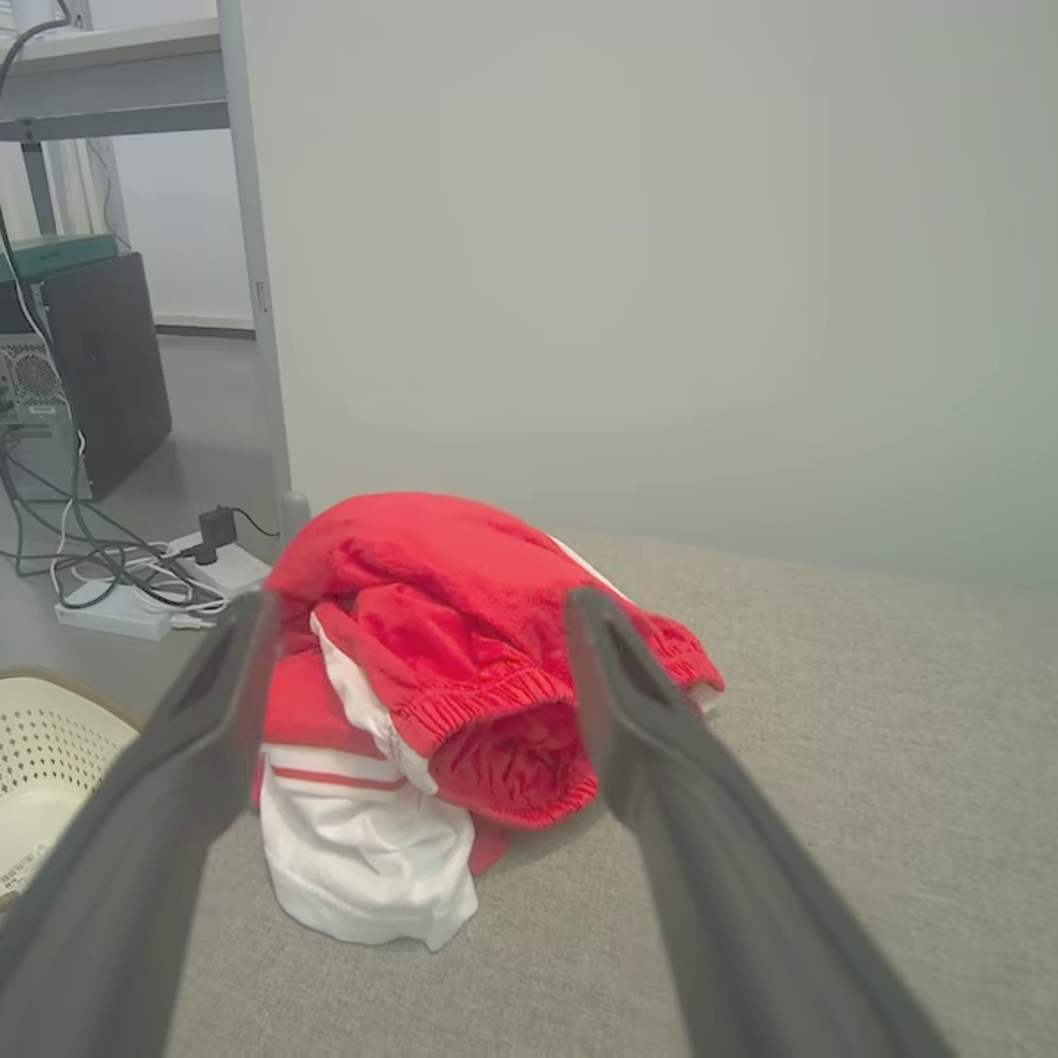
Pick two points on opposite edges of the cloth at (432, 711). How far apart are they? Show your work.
Physical span ≈ 15.7 cm
Edges: (285, 552), (539, 827)
Span in the image = √((539 − 285)² + (827 − 552)²) = 374 px
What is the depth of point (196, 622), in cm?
108.9
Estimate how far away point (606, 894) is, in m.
0.268
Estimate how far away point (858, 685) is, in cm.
36.4
